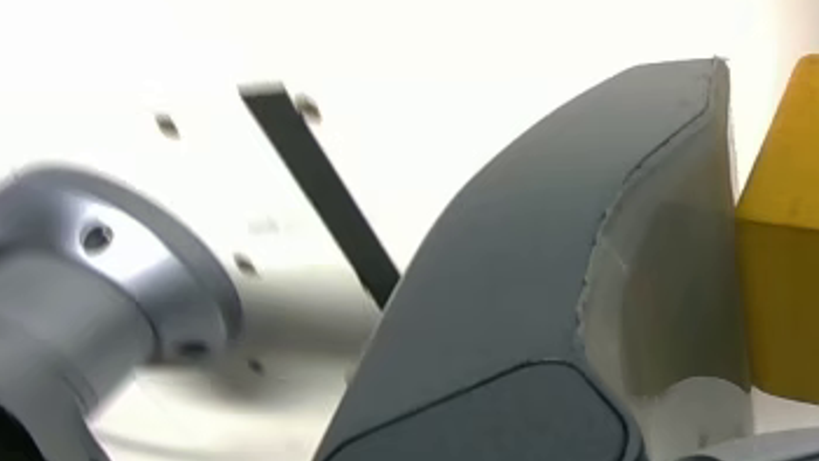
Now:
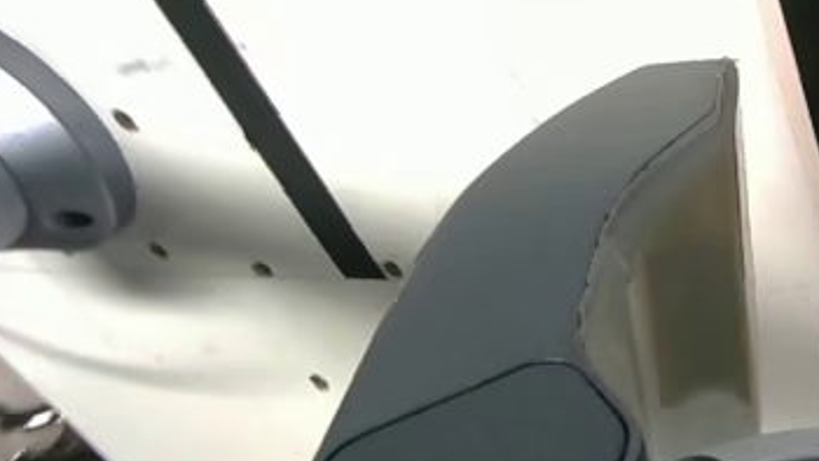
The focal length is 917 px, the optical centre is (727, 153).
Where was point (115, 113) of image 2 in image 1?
[236, 257]
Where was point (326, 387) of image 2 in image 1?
out of view
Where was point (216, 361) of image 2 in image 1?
[290, 450]
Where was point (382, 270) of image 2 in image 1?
hidden
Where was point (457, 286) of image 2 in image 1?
on the gripper
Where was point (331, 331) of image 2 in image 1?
hidden
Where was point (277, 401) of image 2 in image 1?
out of view
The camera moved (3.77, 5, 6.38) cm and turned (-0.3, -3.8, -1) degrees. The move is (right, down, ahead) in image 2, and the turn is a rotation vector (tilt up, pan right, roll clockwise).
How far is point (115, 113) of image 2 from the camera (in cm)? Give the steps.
Same point in image 1: (236, 257)
Lens distortion: small
Without the rotation = (236, 257) rotated by (0.3, 3.8, 1) degrees = (310, 241)
Disparity in x = 310 - 115 = 195 px
Pixels from centre = 310 - 727 = -417 px
Depth = (focal length · move right - pixels from centre · move ahead) / disparity = (917 · 3.77 - (-417) · 6.38) / 195 = (3457.09 - (-2660.46)) / 195 = 6117.55 / 195 = 31.4 cm
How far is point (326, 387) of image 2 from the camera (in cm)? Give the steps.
Same point in image 1: out of view, so can't triangulate
Estimated depth ≈ 38.5 cm
